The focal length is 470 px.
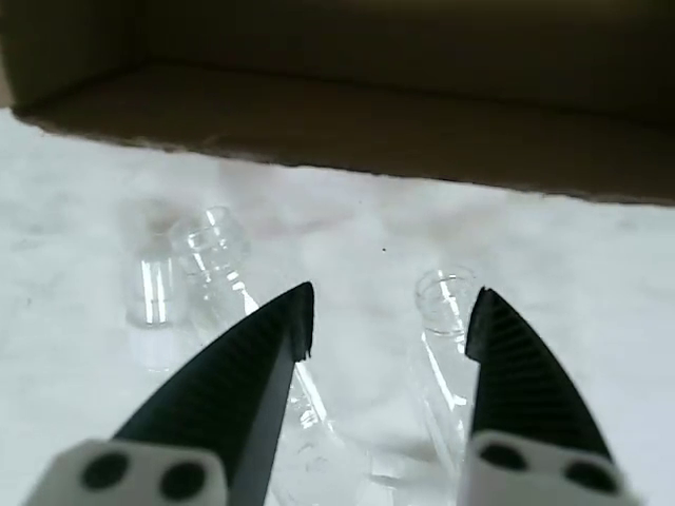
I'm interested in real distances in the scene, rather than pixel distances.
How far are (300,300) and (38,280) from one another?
9.2 centimetres

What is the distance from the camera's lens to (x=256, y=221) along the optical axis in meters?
0.147

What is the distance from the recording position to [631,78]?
12.6 centimetres

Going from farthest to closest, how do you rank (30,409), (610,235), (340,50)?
(30,409) → (610,235) → (340,50)

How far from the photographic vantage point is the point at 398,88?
0.128 metres

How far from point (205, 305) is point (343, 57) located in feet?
0.296

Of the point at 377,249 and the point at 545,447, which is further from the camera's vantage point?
the point at 377,249

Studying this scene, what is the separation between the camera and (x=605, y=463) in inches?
2.96

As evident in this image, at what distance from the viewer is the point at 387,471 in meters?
0.194

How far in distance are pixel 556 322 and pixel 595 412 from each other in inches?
1.77

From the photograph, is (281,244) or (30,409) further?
(30,409)

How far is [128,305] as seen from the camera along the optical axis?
0.525 ft

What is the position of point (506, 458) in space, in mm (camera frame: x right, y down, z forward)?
(25, 33, 76)

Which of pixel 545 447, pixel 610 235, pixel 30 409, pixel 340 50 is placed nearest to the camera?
pixel 545 447

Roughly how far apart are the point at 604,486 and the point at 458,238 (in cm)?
8.7

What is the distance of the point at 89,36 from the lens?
3.94 inches

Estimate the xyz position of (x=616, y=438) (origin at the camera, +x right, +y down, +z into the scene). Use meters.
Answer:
(0.102, 0.071, 0.183)

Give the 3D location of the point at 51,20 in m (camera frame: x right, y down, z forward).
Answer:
(-0.054, -0.043, 0.087)

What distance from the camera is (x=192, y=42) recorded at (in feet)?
0.407

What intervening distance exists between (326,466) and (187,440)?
0.125 metres

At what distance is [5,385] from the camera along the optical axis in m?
0.176

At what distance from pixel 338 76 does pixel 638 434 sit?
17.1 cm
